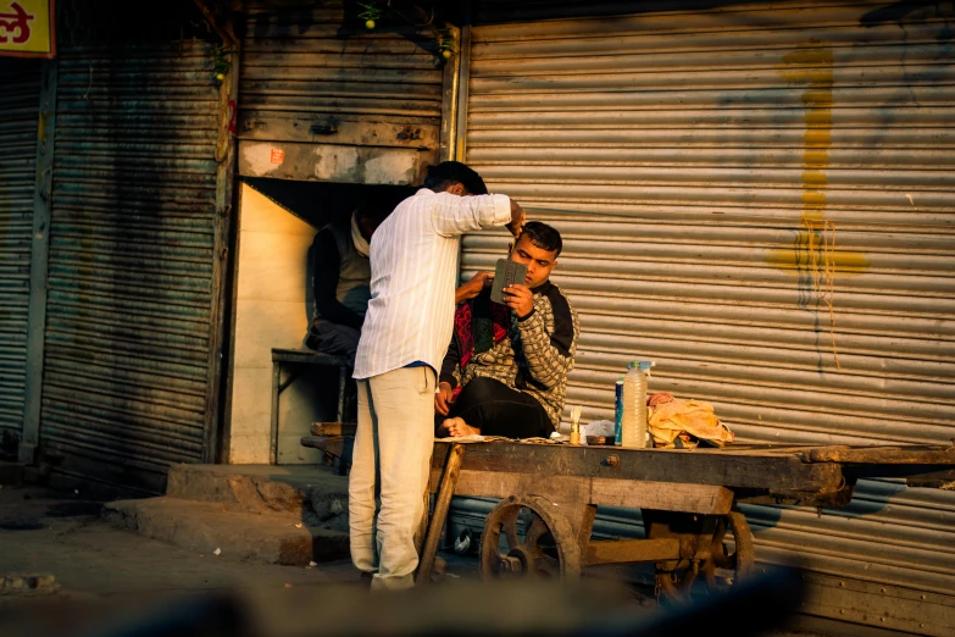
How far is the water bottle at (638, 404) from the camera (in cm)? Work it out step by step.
Edges: (638, 361), (633, 448)
True span ≈ 38.0 cm
Span in pixels = √((638 - 633)² + (448 - 361)²) = 87 px
Focal length ≈ 1190 px
Depth = focal length · true span / span in pixels = 1190 · 38.0 / 87 = 519.8 cm
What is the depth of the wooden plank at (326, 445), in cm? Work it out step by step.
Edges: (301, 444), (353, 445)
True span ≈ 26.1 cm
Span in pixels = √((353 - 301)² + (445 - 444)²) = 52 px
Depth = focal length · true span / span in pixels = 1190 · 26.1 / 52 = 597.3 cm
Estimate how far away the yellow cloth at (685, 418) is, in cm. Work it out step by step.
Edges: (649, 433), (733, 433)
True span ≈ 36.9 cm
Span in pixels = 733 - 649 = 84 px
Depth = focal length · true span / span in pixels = 1190 · 36.9 / 84 = 522.8 cm
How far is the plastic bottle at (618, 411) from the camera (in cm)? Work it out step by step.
Edges: (619, 378), (618, 445)
True span ≈ 29.3 cm
Span in pixels = √((619 - 618)² + (445 - 378)²) = 67 px
Depth = focal length · true span / span in pixels = 1190 · 29.3 / 67 = 520.4 cm
